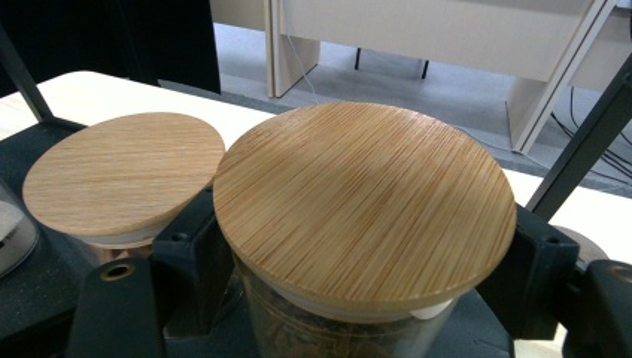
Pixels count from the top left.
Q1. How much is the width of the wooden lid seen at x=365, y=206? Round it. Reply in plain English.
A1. roughly 5 cm

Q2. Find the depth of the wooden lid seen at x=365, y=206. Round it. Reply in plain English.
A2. Close to 6 cm.

